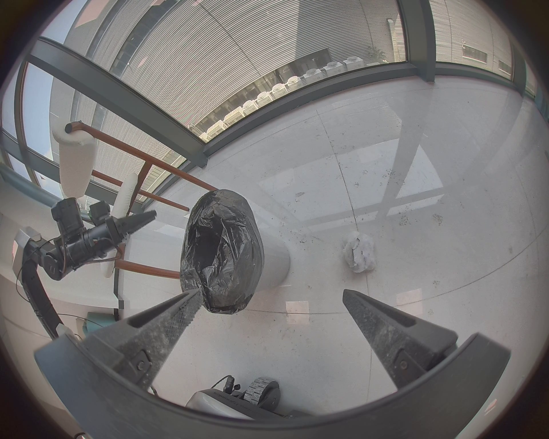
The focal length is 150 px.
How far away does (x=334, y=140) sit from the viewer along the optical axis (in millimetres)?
535

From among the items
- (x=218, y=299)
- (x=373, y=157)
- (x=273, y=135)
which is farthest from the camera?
(x=273, y=135)

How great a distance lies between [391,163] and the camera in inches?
15.69

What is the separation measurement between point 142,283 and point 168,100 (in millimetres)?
1540

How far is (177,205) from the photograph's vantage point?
83.2 cm

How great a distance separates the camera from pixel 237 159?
80.5 centimetres

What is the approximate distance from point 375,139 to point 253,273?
2.011 feet

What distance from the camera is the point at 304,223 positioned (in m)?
0.50

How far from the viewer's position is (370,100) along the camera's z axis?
504 millimetres

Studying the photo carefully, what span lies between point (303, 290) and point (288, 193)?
1.151 ft

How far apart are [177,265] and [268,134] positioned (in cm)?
95.1

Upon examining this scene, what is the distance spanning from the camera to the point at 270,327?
425mm

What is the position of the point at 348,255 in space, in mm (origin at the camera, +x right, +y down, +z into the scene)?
(184, 85, 333)

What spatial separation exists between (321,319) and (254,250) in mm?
305

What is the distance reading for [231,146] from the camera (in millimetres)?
899

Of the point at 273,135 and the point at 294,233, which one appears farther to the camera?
the point at 273,135

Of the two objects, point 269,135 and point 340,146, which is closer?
point 340,146

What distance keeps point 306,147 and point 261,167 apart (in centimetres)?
22.8

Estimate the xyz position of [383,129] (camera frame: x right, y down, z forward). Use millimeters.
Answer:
(431, -354, 439)

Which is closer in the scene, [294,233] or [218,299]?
[218,299]

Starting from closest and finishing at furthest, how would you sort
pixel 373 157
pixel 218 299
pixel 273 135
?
pixel 218 299, pixel 373 157, pixel 273 135

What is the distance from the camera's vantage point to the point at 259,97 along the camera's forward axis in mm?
724

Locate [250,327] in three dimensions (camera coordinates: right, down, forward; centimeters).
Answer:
(-8.4, 38.5, 45.8)
